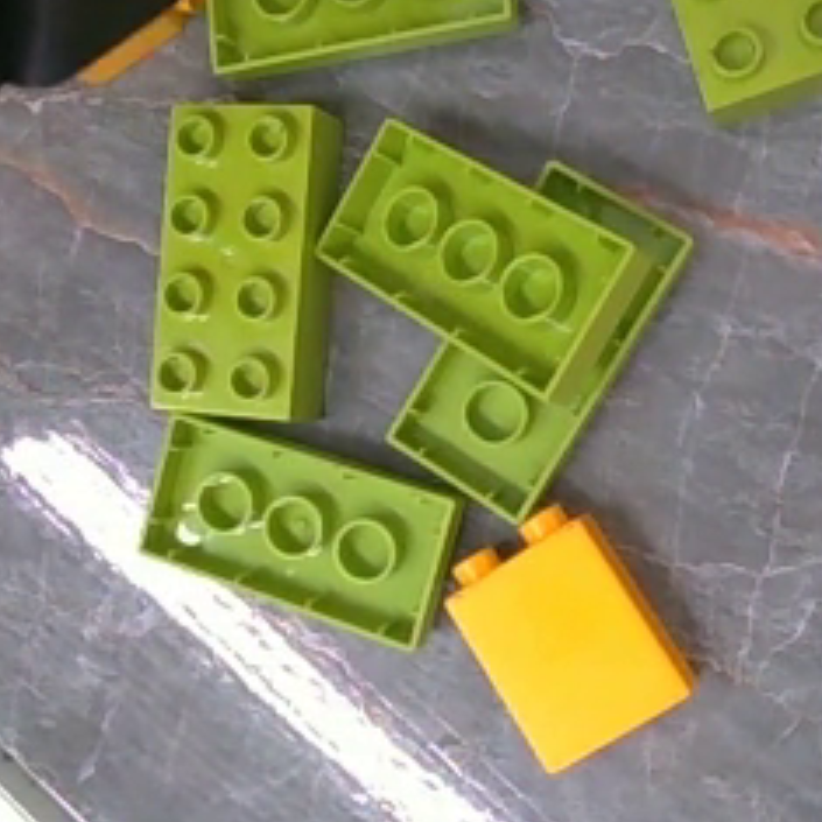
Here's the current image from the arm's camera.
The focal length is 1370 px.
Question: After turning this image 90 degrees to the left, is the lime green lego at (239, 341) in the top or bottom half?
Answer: bottom

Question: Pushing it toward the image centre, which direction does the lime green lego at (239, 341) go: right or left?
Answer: right

